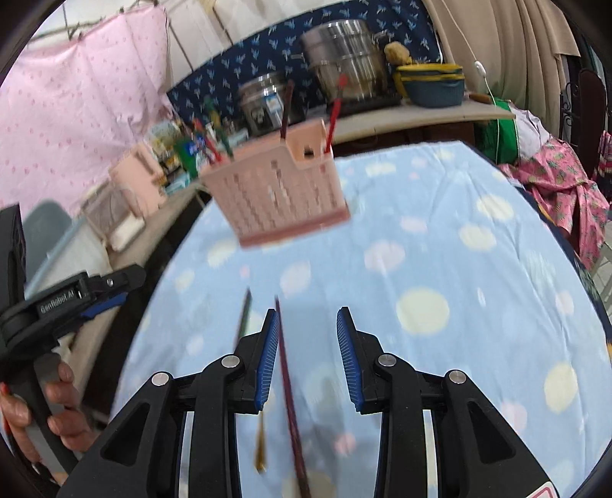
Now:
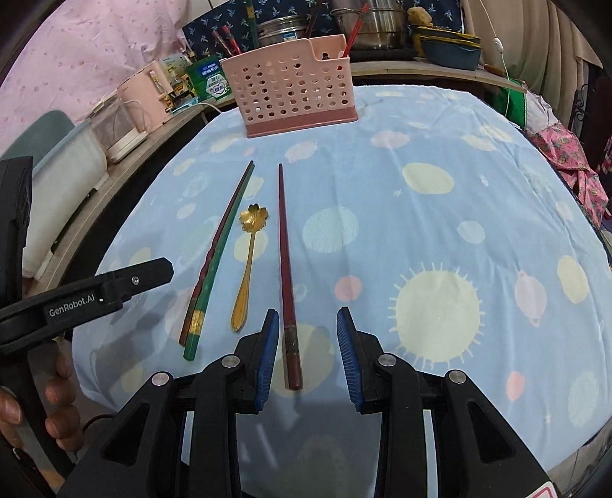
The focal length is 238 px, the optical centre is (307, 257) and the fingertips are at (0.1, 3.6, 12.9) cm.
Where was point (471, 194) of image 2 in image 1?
[466, 322]
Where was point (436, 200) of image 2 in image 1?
[429, 344]
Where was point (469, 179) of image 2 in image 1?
[466, 302]
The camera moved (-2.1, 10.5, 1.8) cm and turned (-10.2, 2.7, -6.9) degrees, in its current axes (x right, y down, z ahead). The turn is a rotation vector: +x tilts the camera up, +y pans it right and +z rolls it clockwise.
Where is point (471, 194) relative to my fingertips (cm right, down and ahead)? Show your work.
In image 1: (466, 322)
Lens distortion: too large to triangulate
Estimated depth ≈ 17.8 cm
Right of the camera ≈ 15.4 cm
Down from the camera ≈ -5.9 cm
From the fingertips = (right, down, depth) - fingertips = (15.4, -5.9, 17.8) - (0.1, 3.6, 12.9) = (15.3, -9.5, 4.9) cm
Between the fingers? no
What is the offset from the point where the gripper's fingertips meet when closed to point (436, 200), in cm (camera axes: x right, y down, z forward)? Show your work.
In image 1: (429, 344)
Lens distortion: too large to triangulate
Estimated depth ≈ 18.3 cm
Right of the camera ≈ 11.3 cm
Down from the camera ≈ -5.0 cm
From the fingertips = (right, down, depth) - fingertips = (11.3, -5.0, 18.3) - (0.1, 3.6, 12.9) = (11.2, -8.6, 5.4) cm
Between the fingers? no
